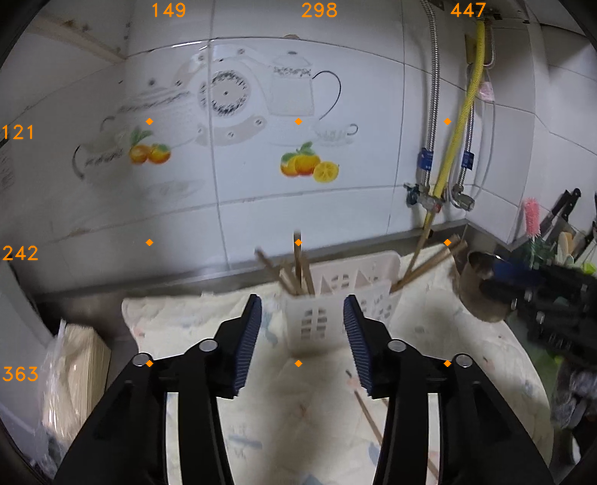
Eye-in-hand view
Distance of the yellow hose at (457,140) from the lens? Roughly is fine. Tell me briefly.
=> Looks like 14 inches.
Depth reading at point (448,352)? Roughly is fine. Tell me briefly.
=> Point (448,352) sits about 13 inches away.
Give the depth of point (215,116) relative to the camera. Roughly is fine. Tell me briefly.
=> I'd say 11 inches.
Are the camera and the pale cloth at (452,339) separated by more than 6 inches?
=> Yes
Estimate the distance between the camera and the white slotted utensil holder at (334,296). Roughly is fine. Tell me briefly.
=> Close to 11 inches.
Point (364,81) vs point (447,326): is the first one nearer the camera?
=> Yes
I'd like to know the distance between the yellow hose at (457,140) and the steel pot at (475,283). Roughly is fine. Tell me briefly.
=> Close to 12 inches.
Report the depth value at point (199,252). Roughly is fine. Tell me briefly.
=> Point (199,252) sits about 14 inches away.
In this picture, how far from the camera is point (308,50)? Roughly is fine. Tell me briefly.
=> Estimated at 10 inches.
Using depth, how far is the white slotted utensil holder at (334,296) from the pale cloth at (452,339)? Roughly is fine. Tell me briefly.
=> It's about 11 inches.
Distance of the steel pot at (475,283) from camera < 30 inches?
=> Yes
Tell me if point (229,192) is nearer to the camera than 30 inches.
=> Yes
